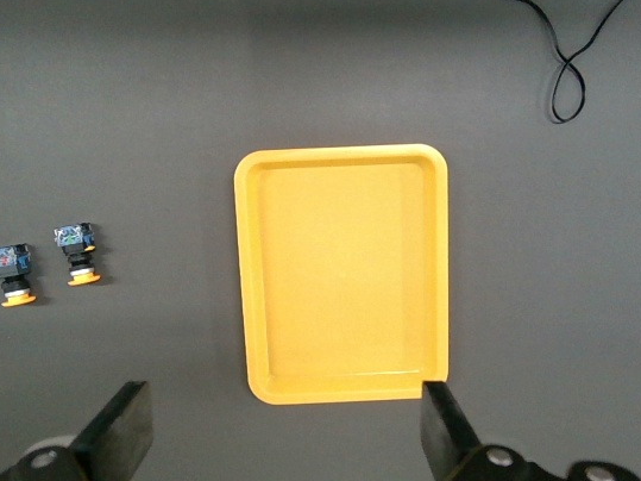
Prompt: Estimate the distance between the camera and the point at [189, 152]. Give it in mm.
Response: about 593mm

Prompt: If you measured from the camera, how much farther would the point at [89, 195] be than the point at [139, 457], in mm?
Response: about 460mm

Prompt: Please tell me the depth of the point at [295, 458] as seen from the camera. Give it in mm.
Response: about 658mm

Prompt: How long would a straight line from the point at [509, 436] to the point at [189, 152] be, in mm?
Response: about 590mm

Prompt: does the point at [509, 436] sit further than 300mm away from the lens
(yes/no)
Response: yes

Prompt: Are the camera and the point at [395, 378] less than 310mm apart? (yes/no)
Response: no

Prompt: How far is the point at [115, 295] from where the picture was taken, in mm?
Response: about 620mm

